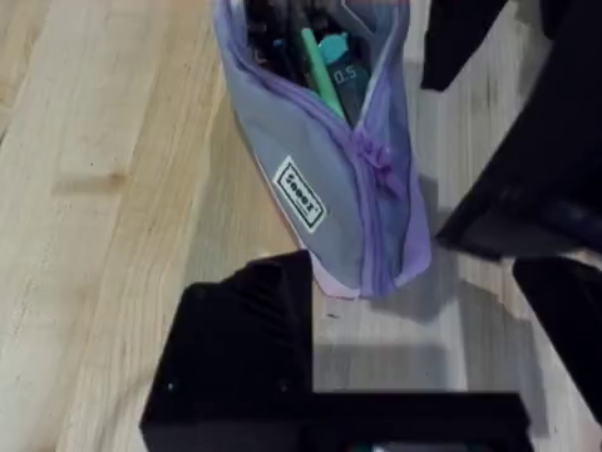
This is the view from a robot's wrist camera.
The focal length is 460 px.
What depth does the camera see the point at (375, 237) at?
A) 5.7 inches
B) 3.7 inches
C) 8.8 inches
C

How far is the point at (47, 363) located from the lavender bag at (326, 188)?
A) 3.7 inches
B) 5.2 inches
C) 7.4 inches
C

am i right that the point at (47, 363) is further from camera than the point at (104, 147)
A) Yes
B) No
B

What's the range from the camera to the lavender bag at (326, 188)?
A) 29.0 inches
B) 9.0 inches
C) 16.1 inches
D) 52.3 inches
B

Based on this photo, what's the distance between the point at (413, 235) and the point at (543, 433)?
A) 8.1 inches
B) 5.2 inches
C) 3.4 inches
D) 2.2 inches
B

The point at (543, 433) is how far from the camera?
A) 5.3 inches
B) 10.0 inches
B

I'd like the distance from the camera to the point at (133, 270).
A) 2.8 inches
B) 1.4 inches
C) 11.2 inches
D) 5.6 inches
C

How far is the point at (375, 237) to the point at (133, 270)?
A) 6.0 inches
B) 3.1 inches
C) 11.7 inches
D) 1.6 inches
A

